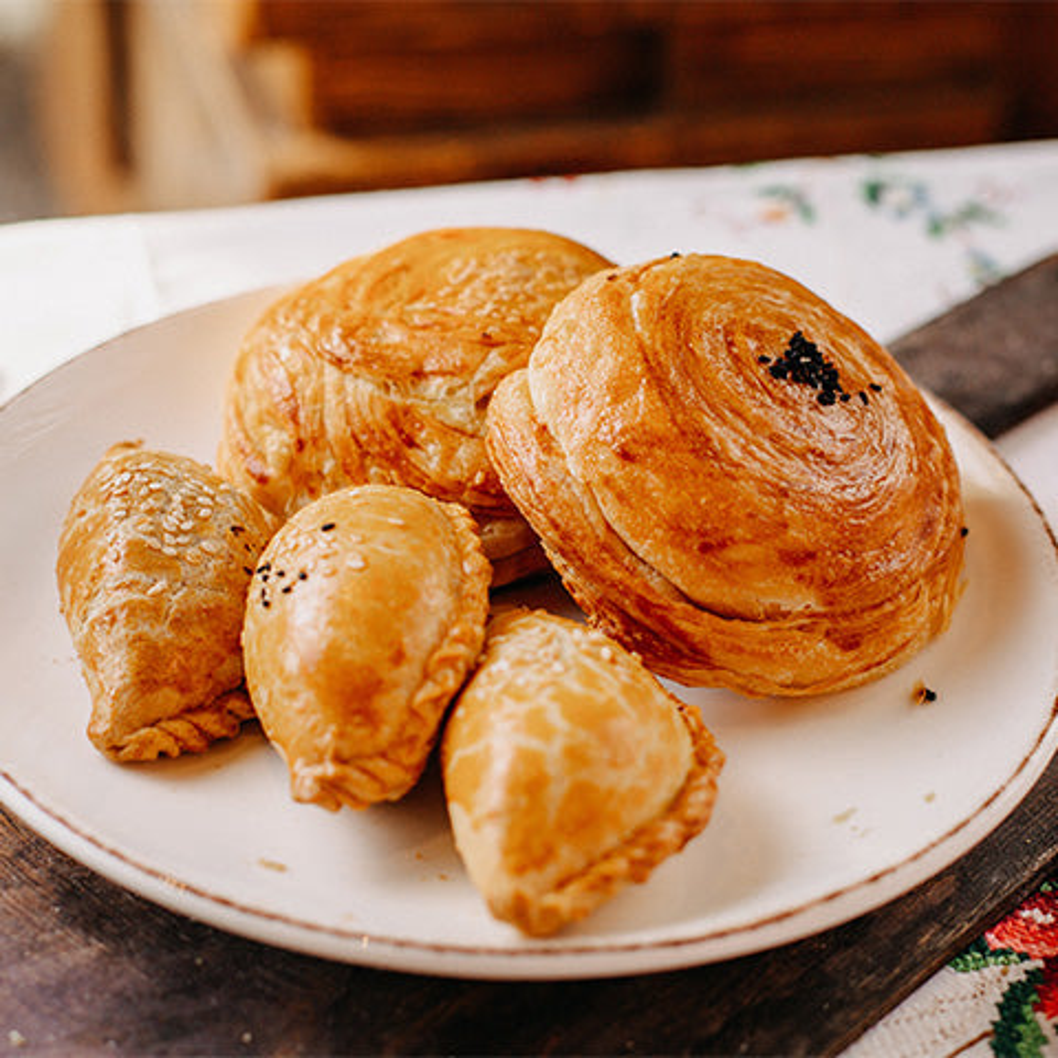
> The baked pastry at pixel (732, 477): how wide?
The width across the baked pastry at pixel (732, 477) works out to 0.115 m.
> What would you say the width of the triangular pastry at pixel (569, 770) is?
The triangular pastry at pixel (569, 770) is approximately 0.057 m in width.
> How far is the baked pastry at pixel (732, 477) from where the picture was taken?
The distance between the lens and the baked pastry at pixel (732, 477) is 0.467 m.
